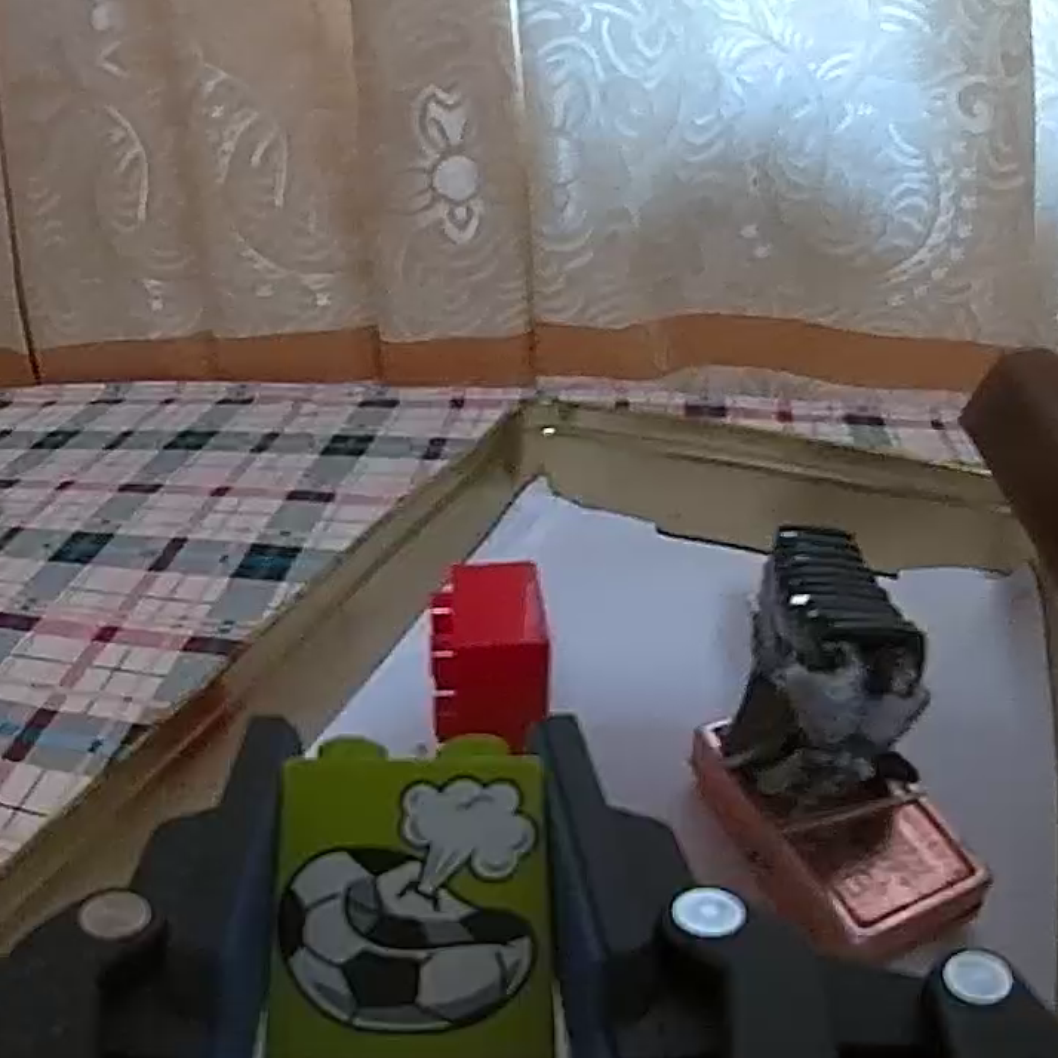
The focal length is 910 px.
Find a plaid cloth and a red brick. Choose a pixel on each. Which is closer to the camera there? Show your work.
Plaid cloth: at (22, 629), depth ≈ 30.4 cm
Red brick: at (492, 651), depth ≈ 17.1 cm
Compare the depths: 17.1 < 30.4
Closer to the camera: red brick
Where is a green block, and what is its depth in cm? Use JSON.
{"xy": [411, 917], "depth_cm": 9.2}
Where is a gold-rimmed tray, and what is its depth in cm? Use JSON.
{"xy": [297, 621], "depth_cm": 21.8}
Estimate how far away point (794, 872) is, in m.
0.167
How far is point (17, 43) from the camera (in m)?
0.429
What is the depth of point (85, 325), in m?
0.520
